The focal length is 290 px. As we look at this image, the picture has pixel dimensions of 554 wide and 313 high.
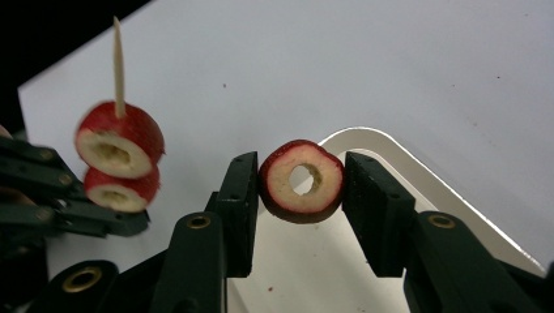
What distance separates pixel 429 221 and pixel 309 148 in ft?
0.116

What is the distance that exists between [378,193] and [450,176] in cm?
13.3

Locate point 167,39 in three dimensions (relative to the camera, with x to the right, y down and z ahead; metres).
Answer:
(-0.127, -0.136, 0.330)

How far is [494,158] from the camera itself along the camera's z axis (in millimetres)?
174

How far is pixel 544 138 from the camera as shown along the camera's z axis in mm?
171

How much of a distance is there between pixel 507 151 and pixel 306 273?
14.5 cm

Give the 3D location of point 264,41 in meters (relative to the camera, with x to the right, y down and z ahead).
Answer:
(-0.012, -0.115, 0.283)

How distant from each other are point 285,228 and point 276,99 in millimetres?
112

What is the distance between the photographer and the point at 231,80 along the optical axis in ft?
0.889

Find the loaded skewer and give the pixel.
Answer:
[119,59]

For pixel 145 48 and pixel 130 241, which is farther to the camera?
pixel 145 48

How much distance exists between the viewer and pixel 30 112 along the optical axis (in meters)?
0.342

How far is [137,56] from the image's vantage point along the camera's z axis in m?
0.332

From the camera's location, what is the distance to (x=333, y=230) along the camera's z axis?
0.593 feet

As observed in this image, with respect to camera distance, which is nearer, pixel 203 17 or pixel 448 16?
pixel 448 16

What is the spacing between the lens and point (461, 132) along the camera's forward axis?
18.7cm

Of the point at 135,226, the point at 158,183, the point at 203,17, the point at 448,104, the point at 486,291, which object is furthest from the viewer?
the point at 203,17

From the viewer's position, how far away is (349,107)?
22.0 centimetres
